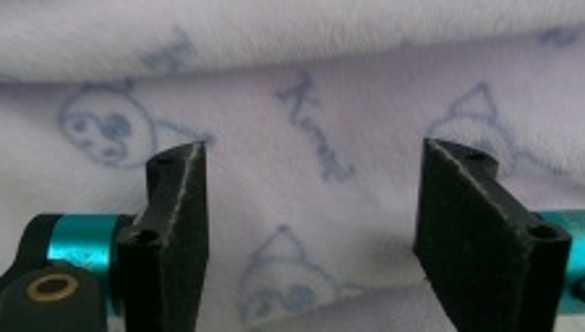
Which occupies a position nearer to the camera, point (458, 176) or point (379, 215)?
point (458, 176)

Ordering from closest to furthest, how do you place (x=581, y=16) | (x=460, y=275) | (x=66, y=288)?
(x=66, y=288) → (x=460, y=275) → (x=581, y=16)

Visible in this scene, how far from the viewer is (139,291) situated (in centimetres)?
7.2

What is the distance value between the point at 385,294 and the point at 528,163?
0.044m

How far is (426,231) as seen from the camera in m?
0.102

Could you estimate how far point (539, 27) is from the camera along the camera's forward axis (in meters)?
0.117

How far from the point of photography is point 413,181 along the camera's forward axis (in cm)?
12.9

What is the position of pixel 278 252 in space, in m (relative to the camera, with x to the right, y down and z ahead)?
(-0.003, 0.018, 0.120)

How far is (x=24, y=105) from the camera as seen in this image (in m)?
0.126

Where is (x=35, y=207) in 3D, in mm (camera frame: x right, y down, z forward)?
(-58, 9, 123)

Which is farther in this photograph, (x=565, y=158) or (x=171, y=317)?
(x=565, y=158)

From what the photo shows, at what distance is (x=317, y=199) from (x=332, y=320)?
26 mm

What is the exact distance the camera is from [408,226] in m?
0.124

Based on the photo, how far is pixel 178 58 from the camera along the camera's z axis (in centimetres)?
11.1

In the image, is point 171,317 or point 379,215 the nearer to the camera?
point 171,317

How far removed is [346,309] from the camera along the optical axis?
4.74 inches

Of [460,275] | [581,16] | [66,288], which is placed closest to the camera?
[66,288]

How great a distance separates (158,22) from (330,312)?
0.226 ft

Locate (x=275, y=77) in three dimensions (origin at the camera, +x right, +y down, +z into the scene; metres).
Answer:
(-0.004, -0.020, 0.128)

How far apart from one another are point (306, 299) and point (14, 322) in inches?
2.58

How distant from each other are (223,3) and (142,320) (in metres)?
0.064

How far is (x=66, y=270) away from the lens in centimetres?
7.2

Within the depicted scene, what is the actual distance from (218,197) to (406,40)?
5.1 cm
